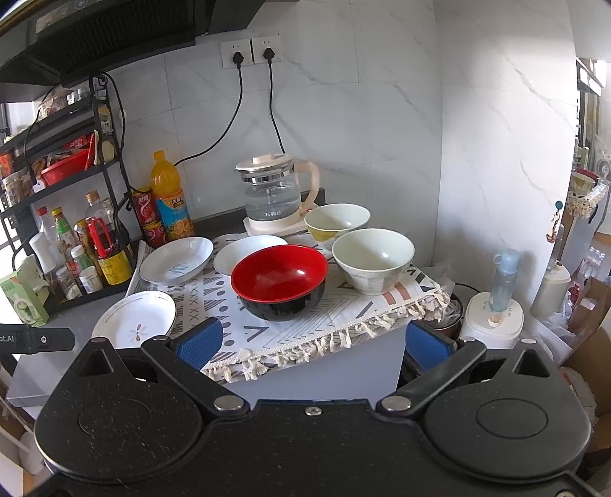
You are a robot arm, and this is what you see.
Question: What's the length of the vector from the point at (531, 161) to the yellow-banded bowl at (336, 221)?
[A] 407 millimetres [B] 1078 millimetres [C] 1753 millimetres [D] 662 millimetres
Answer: [D] 662 millimetres

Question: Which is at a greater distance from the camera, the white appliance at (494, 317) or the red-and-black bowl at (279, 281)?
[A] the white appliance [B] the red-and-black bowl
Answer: [A] the white appliance

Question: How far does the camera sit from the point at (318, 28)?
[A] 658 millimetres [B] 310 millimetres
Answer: [A] 658 millimetres

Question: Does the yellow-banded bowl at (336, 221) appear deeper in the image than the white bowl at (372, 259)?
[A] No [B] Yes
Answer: [B] Yes

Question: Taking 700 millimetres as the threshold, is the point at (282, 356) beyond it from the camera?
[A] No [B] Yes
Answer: [A] No

